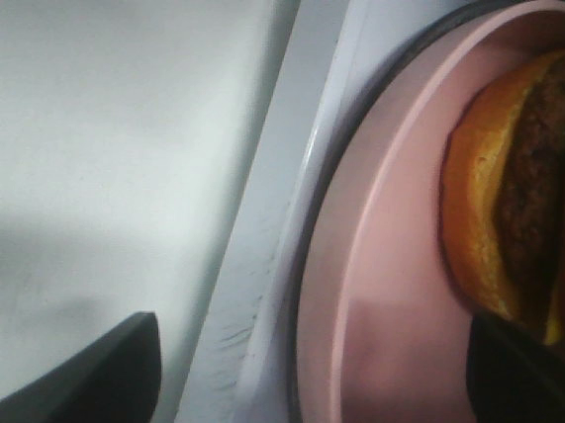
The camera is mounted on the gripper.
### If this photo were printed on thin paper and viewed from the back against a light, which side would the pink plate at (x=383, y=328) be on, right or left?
left

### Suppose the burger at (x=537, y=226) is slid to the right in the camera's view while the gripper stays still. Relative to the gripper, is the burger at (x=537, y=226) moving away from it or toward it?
away from it

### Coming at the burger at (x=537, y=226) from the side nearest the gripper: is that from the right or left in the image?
left

